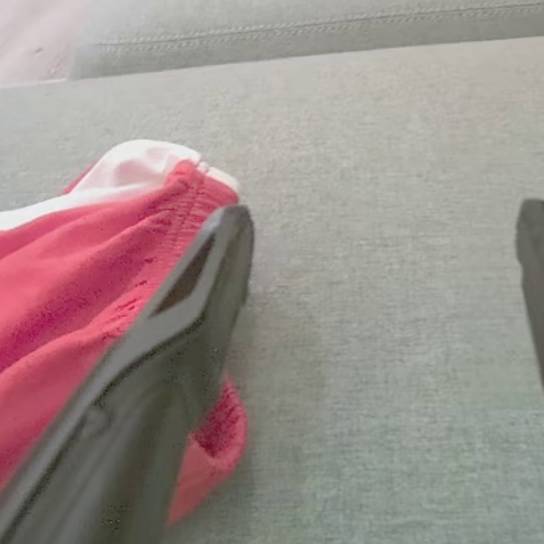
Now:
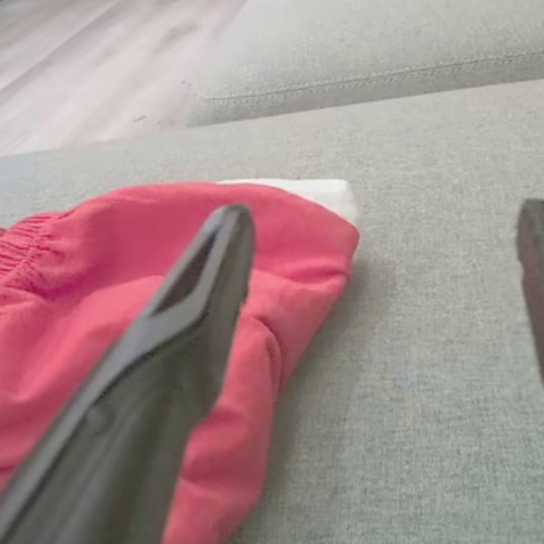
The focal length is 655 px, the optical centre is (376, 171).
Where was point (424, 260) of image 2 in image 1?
[301, 260]
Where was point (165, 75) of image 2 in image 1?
[67, 3]
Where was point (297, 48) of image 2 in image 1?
out of view
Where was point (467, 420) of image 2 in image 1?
[328, 457]
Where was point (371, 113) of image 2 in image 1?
[264, 77]
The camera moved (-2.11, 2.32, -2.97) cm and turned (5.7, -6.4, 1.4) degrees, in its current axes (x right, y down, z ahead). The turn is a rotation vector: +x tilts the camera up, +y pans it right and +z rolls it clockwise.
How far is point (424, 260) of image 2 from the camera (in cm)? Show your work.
Match in image 1: (301, 260)
Lens distortion: small
With the camera's turn undone = (301, 260) rotated by (-5.7, 6.4, -1.4) degrees = (377, 328)
Disparity in y = 328 - 260 = 68 px
Pixels from centre = 328 - 171 = 157 px
Depth = (focal length × move down - pixels from centre × move ahead) / disparity = (655 × 2.32 - 157 × (-2.97)) / 68 = (1519.6 - (-466.29)) / 68 = 1985.89 / 68 = 29.2 cm
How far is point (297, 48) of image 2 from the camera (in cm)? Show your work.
Match in image 1: out of view, so can't triangulate
Depth ≈ 67.2 cm
